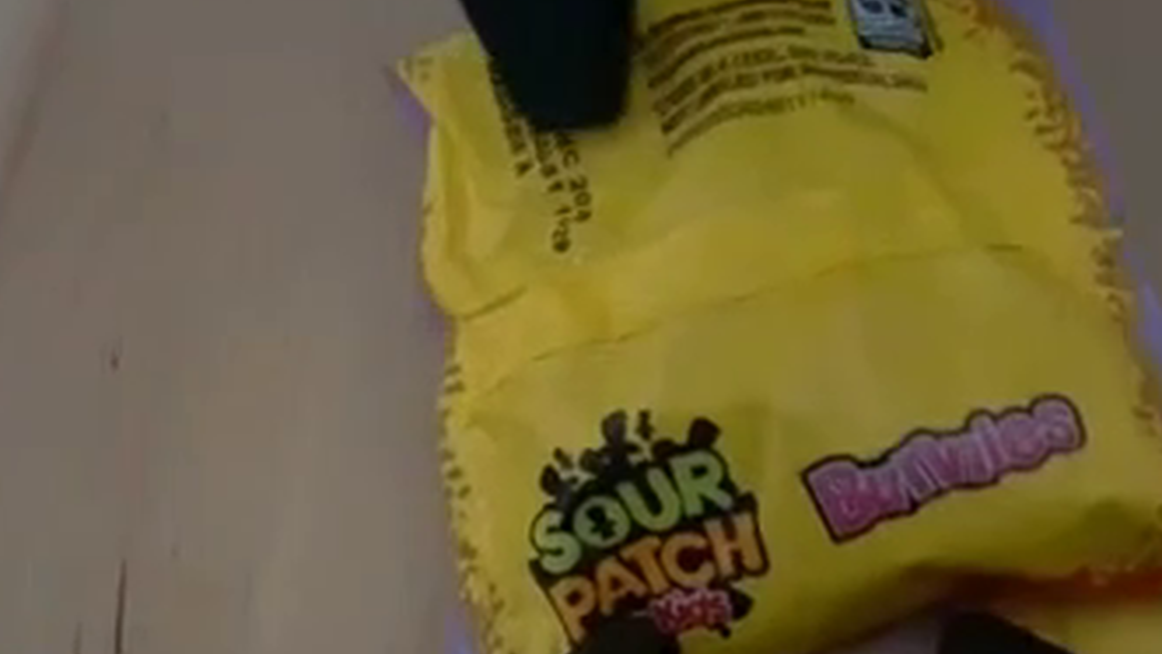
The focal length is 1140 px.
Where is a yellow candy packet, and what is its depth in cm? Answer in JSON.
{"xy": [803, 393], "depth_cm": 10.0}
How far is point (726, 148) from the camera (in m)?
0.107
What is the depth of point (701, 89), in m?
0.110
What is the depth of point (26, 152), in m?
0.146
